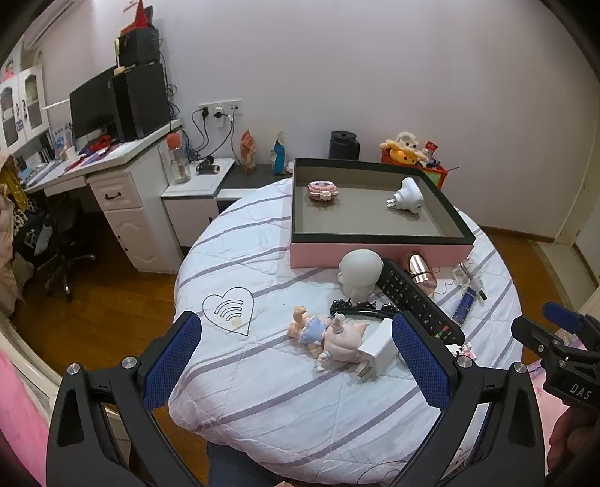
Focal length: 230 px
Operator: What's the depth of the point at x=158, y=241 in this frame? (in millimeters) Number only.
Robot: 1028
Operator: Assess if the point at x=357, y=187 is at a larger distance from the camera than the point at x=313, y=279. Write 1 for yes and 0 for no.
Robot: 1
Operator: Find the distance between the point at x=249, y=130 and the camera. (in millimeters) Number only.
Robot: 1147
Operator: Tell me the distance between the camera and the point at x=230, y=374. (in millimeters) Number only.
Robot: 206
